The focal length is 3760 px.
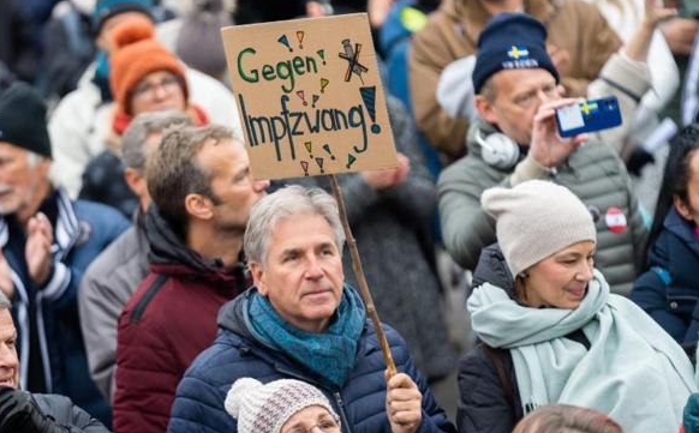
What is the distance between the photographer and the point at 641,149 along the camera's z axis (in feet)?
57.5

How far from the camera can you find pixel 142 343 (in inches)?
545

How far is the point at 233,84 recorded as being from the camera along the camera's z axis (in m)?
12.5

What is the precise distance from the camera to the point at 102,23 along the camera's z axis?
2140 cm

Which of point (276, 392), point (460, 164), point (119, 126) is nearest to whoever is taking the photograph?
point (276, 392)

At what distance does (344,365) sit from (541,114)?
236 centimetres

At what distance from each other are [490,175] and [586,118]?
0.93 m

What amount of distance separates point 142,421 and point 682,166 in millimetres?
2242

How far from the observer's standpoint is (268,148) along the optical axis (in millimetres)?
12484

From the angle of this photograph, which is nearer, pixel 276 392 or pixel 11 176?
pixel 276 392

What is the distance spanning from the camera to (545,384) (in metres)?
12.2

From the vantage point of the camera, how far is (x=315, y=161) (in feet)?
40.7

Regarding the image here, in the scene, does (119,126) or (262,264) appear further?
(119,126)

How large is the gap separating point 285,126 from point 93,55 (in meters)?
13.1

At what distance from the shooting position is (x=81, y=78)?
23.6m

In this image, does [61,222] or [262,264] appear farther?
[61,222]

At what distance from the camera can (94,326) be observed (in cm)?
1541

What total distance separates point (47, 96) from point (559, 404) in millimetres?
15186

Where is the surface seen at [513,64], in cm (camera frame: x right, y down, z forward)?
(67, -62, 1534)

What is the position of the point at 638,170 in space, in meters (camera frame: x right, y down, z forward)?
(1.36, -0.21, 17.70)

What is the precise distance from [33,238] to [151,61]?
1.97 meters

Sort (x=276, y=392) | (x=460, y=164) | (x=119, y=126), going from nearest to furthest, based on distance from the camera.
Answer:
(x=276, y=392) → (x=460, y=164) → (x=119, y=126)

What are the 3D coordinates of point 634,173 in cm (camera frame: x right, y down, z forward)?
(134, -20, 1774)
